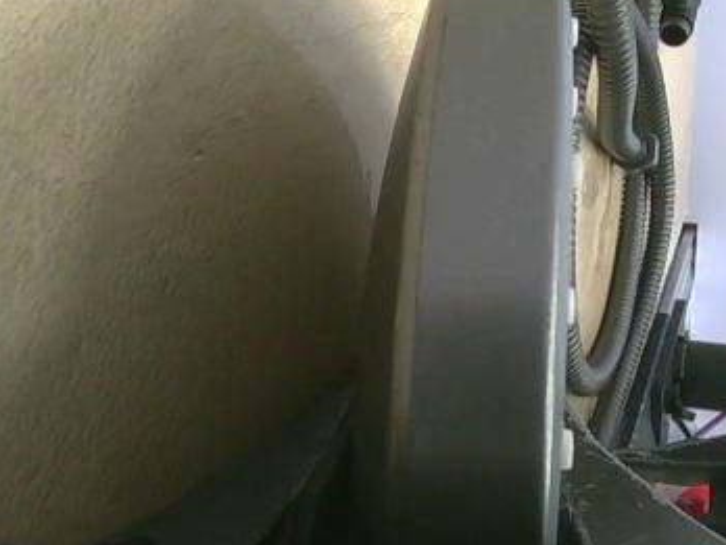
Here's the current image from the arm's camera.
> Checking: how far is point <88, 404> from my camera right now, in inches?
Roughly 4 in.
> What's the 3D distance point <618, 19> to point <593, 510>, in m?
Roughly 0.20 m.
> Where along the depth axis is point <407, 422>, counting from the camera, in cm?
Roughly 7 cm.
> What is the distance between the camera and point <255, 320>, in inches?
Roughly 5 in.
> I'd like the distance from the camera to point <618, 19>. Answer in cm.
Roughly 25 cm.
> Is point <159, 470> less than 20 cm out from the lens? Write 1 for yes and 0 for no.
1
